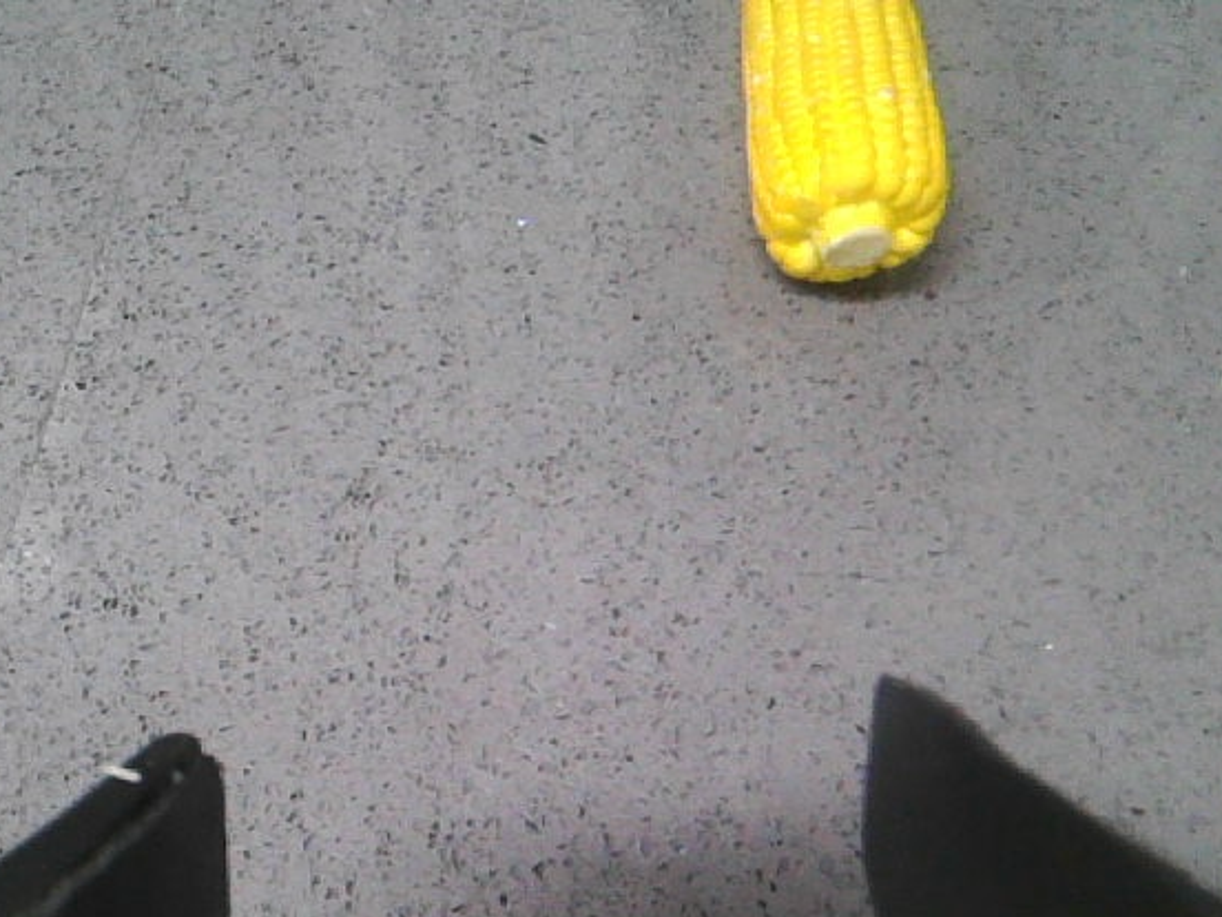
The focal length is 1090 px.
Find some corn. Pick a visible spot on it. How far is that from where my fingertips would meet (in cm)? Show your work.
Where the fingertips would meet: at (558, 805), depth: about 11.7 cm
Corn: at (851, 178), depth: about 27.4 cm
Forward = object depth - fingertip depth = 27.4 - 11.7 = 15.7 cm
Right of the fingertips: about 7.7 cm
Down from the fingertips: about -11.4 cm
Distance = sqrt(forward^2 + right^2 + down^2) = sqrt(15.7^2 + 7.7^2 + (-11.4)^2) = 20.9 cm
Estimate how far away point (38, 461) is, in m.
0.281
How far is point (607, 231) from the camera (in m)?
0.319
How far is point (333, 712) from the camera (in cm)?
24.9
